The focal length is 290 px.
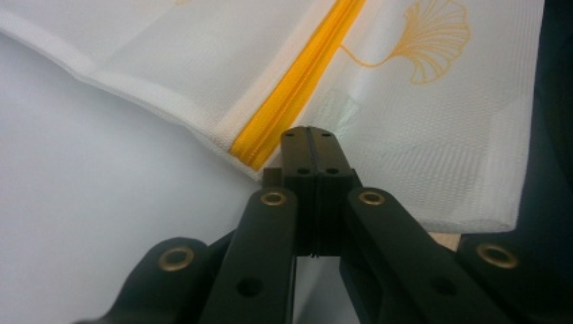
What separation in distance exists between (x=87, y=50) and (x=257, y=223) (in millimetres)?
118

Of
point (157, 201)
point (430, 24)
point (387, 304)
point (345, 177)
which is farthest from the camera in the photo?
point (430, 24)

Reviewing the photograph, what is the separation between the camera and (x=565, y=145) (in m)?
0.178

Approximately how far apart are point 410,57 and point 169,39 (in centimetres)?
10.9

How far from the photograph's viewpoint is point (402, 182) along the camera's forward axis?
9.7 centimetres

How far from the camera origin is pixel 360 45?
14.1 cm

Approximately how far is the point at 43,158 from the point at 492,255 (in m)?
0.150

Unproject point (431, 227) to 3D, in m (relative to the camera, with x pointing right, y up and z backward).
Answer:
(0.044, -0.020, -0.089)

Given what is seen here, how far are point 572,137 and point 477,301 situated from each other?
0.651 ft

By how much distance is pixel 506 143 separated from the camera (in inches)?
3.96

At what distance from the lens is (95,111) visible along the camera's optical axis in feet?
0.412

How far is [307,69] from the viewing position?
0.127 meters

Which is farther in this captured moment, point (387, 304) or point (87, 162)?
point (87, 162)

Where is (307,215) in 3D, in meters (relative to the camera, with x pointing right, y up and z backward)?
(0.006, -0.015, -0.082)

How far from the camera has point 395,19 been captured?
14.6 cm

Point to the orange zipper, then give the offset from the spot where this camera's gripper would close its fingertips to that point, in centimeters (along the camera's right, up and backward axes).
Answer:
(297, 84), offset (0.0, 2.8, -1.4)

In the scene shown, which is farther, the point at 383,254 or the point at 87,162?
the point at 87,162

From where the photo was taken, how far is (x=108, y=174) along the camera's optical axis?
111 mm
